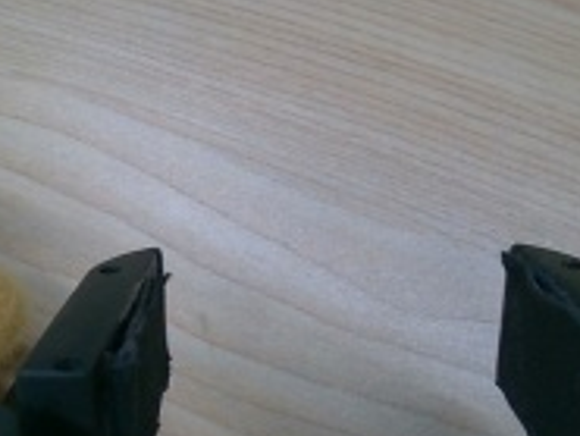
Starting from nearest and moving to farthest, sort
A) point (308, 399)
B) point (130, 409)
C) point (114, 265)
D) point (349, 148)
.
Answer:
1. point (130, 409)
2. point (114, 265)
3. point (308, 399)
4. point (349, 148)

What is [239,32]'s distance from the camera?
0.583 feet

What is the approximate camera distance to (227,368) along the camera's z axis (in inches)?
5.24

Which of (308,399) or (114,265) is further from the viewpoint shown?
(308,399)

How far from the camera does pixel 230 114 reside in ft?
0.540

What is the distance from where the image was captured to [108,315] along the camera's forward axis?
0.077 metres

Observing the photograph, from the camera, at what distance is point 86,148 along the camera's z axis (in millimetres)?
163

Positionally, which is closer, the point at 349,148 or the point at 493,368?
the point at 493,368

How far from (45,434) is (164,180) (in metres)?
0.097

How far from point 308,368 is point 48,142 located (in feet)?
0.278

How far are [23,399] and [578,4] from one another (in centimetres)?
16.3

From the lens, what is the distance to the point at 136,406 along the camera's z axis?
0.072 m

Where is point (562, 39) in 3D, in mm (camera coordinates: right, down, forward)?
(66, -43, 169)

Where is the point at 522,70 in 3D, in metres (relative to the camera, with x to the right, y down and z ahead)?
(0.055, -0.035, 0.165)

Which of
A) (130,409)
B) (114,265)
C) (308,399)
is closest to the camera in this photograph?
(130,409)

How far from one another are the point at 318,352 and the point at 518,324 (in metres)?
0.049

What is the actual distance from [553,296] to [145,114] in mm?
111

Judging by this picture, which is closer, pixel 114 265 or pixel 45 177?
pixel 114 265

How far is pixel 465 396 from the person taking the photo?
12.7 cm

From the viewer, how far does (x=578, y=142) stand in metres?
0.154

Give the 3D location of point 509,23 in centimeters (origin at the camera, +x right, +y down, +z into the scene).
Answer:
(5.4, -4.8, 17.2)

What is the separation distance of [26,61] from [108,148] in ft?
0.128

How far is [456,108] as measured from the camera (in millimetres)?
161
